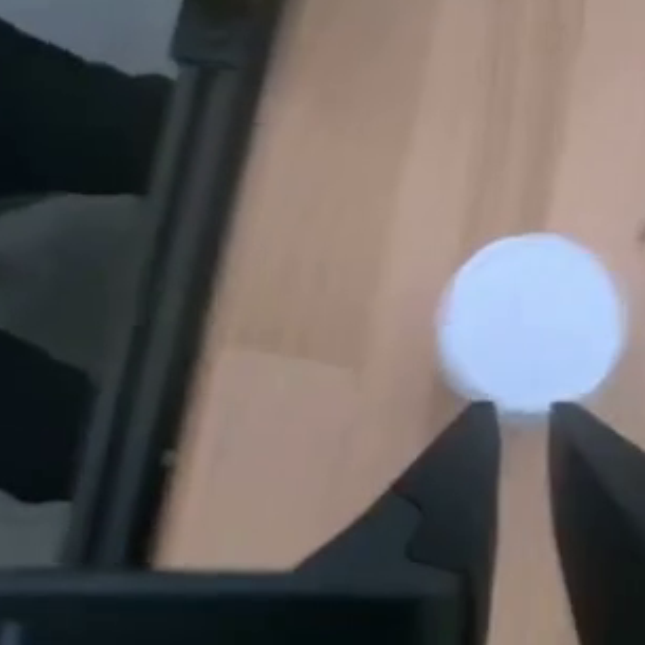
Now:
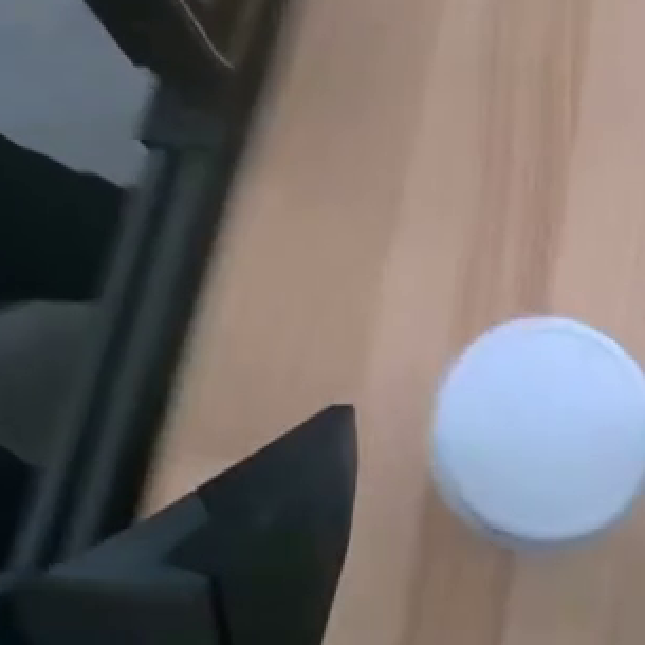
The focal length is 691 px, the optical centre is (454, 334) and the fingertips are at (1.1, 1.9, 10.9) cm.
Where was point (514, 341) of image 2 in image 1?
[510, 257]
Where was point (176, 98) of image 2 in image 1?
[206, 17]
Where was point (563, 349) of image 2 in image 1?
[552, 267]
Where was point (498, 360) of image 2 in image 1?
[500, 273]
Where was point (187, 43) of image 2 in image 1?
out of view
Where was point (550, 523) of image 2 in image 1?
[536, 402]
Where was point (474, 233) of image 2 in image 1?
[481, 151]
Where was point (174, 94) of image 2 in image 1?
[203, 13]
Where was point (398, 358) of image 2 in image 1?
[411, 265]
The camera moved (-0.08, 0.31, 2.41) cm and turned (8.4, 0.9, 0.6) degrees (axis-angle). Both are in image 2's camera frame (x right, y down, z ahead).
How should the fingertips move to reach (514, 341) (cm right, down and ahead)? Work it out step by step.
Match in image 1: (510, 257)
Lens distortion: small, but the shift is too small to rely on once the turn is undone
Estimated depth ~ 11.2 cm
Right of the camera = (x - centre x) * depth / focal length = (514 - 454) * 11.2 / 691 = 1.0 cm
Down from the camera = (y - centre y) * depth / focal length = (341 - 334) * 11.2 / 691 = 0.1 cm
Offset = (right, down, depth) - fingertips = (1.0, 0.1, 11.2) - (1.1, 1.9, 10.9) = (-0.1, -1.8, 0.3) cm
Between the fingers? maybe
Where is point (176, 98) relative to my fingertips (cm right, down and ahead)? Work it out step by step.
Match in image 1: (206, 17)
Lens distortion: small
Corrected for the turn = (206, 17) rotated by (-8.4, -0.9, -0.6) degrees = (205, 134)
Parallax in y = 134 - 98 = 36 px
Pixels from centre = 134 - 334 = -200 px
Depth = (focal length * move down - pixels from centre * move ahead) / parallax = (691 * 0.31 - (-200) * 2.41) / 36 = (214.21 - (-482)) / 36 = 696.21 / 36 = 19.3 cm
Right of the camera = (x - centre x) * depth / focal length = (176 - 454) * 19.3 / 691 = -7.8 cm
Down from the camera = (y - centre y) * depth / focal length = (98 - 334) * 19.3 / 691 = -6.6 cm
Offset = (right, down, depth) - fingertips = (-7.8, -6.6, 19.3) - (1.1, 1.9, 10.9) = (-8.9, -8.5, 8.4) cm
Between the fingers? no
